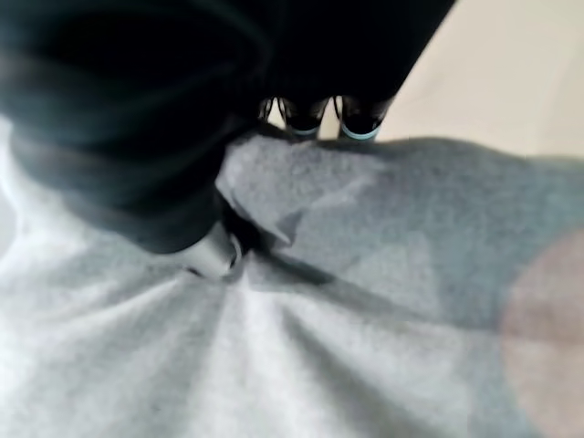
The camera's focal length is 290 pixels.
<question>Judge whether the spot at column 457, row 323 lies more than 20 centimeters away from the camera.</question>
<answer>no</answer>
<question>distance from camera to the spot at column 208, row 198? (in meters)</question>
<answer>0.073 meters</answer>
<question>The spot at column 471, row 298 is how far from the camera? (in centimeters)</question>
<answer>9.2 centimeters</answer>
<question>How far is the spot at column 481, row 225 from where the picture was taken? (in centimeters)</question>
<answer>9.0 centimeters</answer>
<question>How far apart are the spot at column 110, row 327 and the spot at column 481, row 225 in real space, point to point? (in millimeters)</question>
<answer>130 millimeters</answer>
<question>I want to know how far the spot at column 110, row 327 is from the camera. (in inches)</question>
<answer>4.1 inches</answer>
